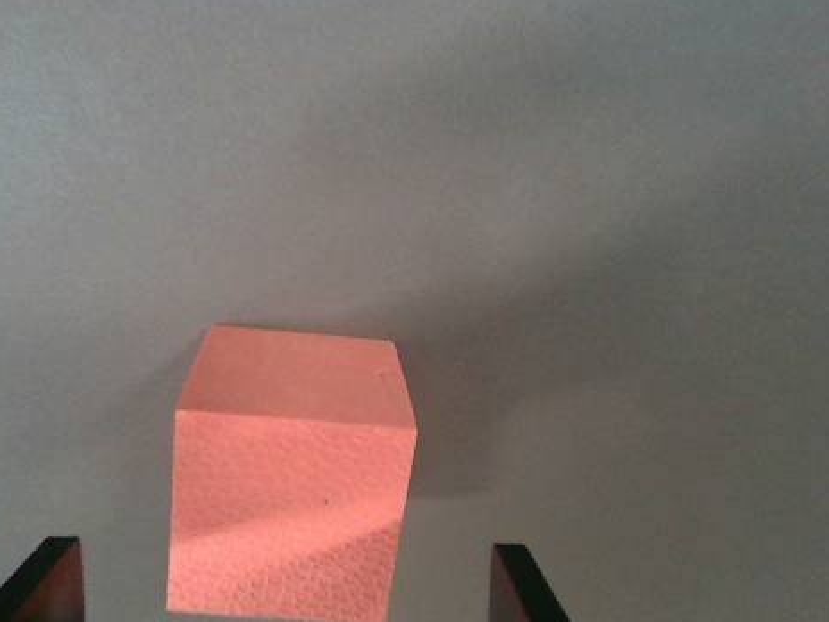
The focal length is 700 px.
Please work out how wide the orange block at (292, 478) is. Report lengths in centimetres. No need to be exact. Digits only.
6
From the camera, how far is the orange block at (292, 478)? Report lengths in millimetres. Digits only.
172
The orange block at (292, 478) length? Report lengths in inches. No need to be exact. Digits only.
3
